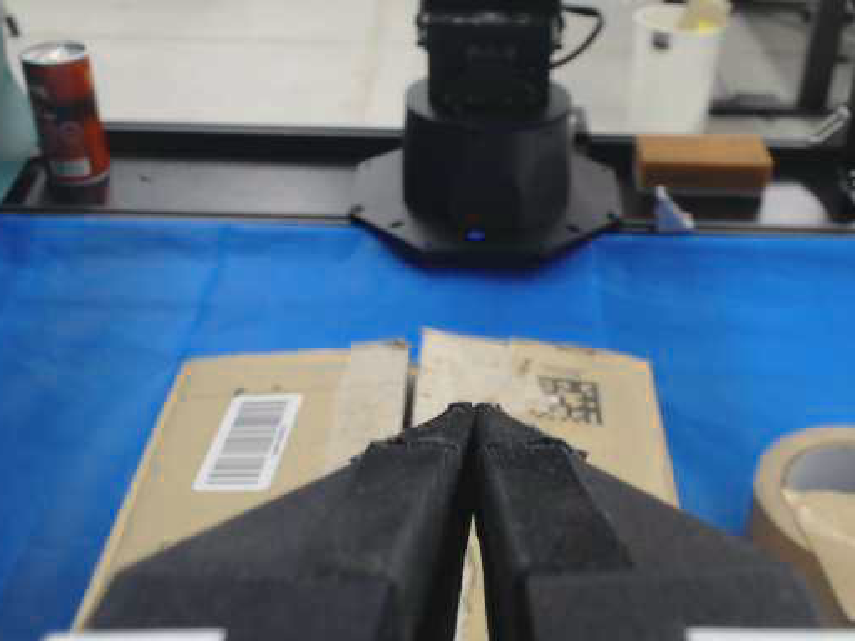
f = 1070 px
(1) How far away from the viewer does the red can sit? I need it in cm. Reply in plain English.
Solution: The image puts the red can at a depth of 89.3cm.
(2) How big is the red can along its longest side? I need it in cm. Reply in plain English.
Solution: Tip to tip, the red can measures about 12.0cm.
(3) dist the box at column 285, row 441 to the red can at column 64, row 111? I need it in cm. Reply in plain English.
Solution: Going straight from the box to the red can covers 61.2cm.
(4) Estimate the red can's real width, not how big it looks in the image. I need it in cm. Reply in plain English.
Solution: The true width of the red can is 4.9cm.
